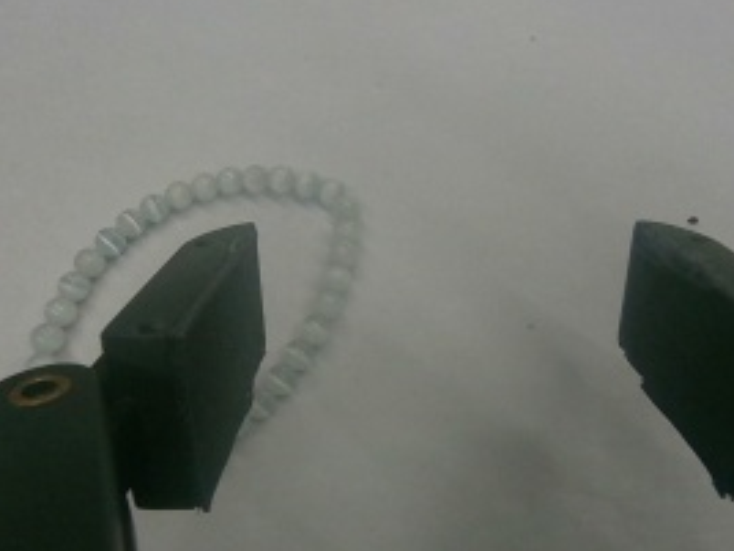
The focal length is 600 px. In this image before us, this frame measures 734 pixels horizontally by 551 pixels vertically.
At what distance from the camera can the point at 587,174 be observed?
0.14 m

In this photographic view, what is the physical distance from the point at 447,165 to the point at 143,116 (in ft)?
0.24

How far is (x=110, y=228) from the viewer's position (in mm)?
127

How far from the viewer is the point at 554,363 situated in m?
0.12

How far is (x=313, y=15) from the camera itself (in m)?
0.16

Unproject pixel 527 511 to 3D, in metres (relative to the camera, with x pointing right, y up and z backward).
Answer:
(0.029, -0.042, -0.104)

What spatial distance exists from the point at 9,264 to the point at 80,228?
0.01m

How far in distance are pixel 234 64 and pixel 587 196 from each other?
93 mm

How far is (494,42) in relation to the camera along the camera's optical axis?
0.15m

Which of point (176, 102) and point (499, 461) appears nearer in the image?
point (499, 461)

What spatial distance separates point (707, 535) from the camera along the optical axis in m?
0.10

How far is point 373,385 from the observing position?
115mm

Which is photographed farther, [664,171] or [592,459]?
[664,171]

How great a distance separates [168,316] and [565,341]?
0.258ft

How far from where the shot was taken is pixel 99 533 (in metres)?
0.05

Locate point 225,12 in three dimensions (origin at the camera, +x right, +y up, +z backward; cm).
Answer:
(-3.7, 7.0, -16.0)

